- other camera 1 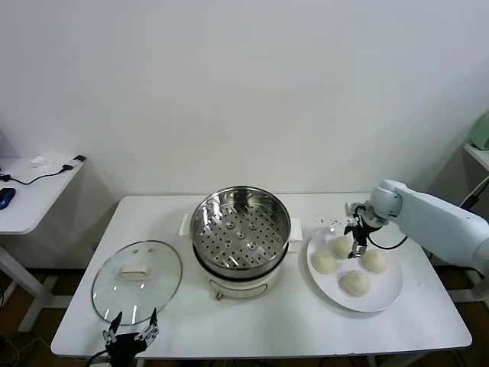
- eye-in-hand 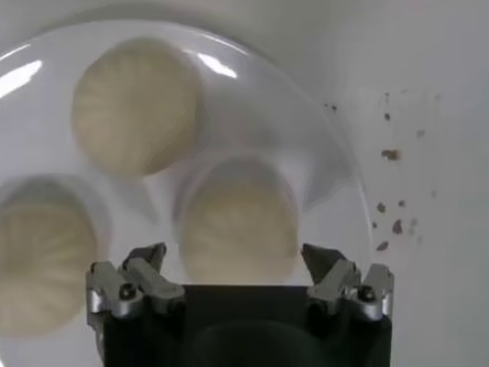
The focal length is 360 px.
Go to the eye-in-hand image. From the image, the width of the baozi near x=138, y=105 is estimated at 86 millimeters.
